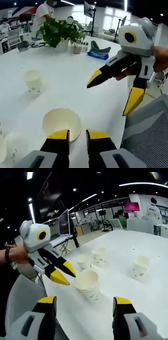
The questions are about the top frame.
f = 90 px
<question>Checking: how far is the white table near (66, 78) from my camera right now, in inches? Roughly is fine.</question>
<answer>17 in</answer>
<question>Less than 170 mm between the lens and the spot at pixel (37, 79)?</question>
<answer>no</answer>
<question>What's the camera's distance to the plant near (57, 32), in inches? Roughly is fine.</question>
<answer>22 in</answer>
